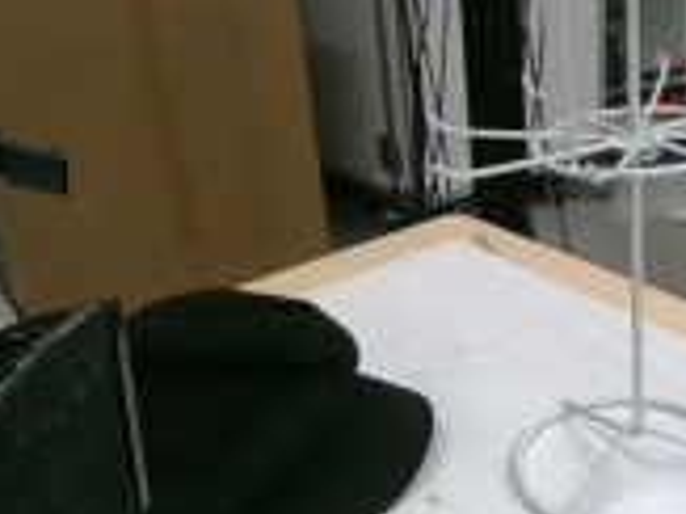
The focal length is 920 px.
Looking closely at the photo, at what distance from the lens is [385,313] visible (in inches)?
29.42

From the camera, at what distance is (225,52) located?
2.240 meters

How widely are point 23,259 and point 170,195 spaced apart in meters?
0.357

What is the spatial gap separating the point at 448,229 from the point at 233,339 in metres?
0.422

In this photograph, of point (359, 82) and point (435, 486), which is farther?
point (359, 82)

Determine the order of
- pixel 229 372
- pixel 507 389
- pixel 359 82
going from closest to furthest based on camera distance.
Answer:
pixel 229 372 < pixel 507 389 < pixel 359 82

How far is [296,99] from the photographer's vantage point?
93.18 inches

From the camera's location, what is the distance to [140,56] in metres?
2.150

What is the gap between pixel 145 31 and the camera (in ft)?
7.012

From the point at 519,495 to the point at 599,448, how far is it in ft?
0.210

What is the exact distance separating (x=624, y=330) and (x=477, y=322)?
0.115 m

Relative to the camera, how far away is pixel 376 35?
2542 millimetres

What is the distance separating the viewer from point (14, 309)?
91.93 inches

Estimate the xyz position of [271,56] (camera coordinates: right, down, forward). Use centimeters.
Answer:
(-16.5, -48.6, 230.0)

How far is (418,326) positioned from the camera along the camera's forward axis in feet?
2.355

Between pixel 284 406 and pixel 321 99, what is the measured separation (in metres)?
2.491

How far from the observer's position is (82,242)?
221.9 centimetres

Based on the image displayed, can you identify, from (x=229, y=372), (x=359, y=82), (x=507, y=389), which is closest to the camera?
(x=229, y=372)

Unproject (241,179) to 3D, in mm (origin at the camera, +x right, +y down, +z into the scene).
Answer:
(-242, -193, 2359)

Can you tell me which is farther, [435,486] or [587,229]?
[587,229]

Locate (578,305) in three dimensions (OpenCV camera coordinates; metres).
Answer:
(0.190, 0.039, 0.716)

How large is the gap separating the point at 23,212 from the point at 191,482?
1796 mm
